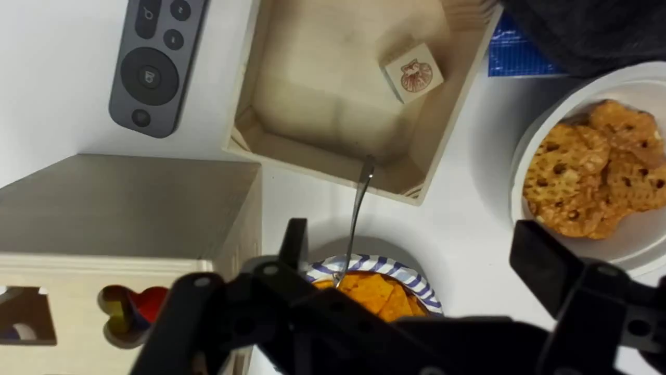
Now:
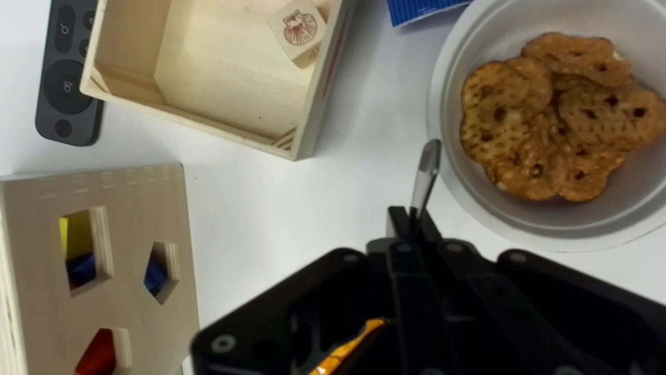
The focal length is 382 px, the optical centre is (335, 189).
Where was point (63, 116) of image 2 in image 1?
[142, 106]
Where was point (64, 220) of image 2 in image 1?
hidden
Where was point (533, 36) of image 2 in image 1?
[596, 100]
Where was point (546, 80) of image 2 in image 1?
[605, 153]
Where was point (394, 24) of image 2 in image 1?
[489, 76]
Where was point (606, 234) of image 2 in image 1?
hidden
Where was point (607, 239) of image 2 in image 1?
hidden
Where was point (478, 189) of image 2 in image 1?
hidden
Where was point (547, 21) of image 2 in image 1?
[613, 93]
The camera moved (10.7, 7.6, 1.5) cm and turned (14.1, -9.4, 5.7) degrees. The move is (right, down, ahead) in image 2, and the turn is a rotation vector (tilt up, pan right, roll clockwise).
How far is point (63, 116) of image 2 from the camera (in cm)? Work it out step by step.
In image 1: (142, 106)
Lens distortion: small
Corrected for the turn = (142, 106) rotated by (-14.1, 9.4, -5.7) degrees = (216, 219)
Parallax in x = 216 - 63 = 153 px
Pixels from centre = 216 - 335 = -119 px
Depth = (focal length × move right - pixels from centre × move ahead) / parallax = (382 × 10.7 - (-119) × 1.5) / 153 = (4087.4 - (-178.5)) / 153 = 4265.9 / 153 = 27.9 cm
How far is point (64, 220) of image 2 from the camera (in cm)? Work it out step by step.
In image 1: hidden, so can't triangulate
Depth by eye ≈ 24.8 cm
